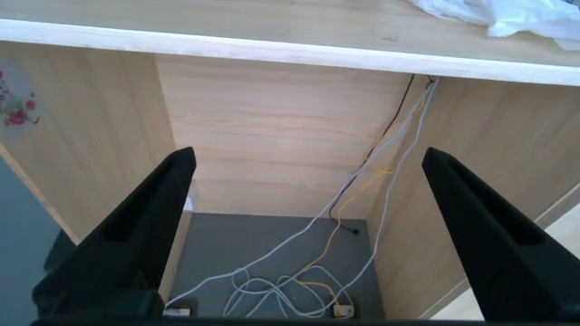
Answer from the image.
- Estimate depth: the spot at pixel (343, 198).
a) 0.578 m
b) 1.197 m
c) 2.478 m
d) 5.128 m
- b) 1.197 m
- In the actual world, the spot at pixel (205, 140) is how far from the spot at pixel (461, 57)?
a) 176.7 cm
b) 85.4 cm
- b) 85.4 cm
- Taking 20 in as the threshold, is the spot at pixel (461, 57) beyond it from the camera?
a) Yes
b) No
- b) No
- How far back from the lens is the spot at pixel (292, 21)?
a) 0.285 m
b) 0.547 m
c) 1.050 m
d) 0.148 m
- a) 0.285 m
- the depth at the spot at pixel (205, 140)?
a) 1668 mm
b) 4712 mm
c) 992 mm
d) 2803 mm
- c) 992 mm
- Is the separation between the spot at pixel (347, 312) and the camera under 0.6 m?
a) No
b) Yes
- a) No
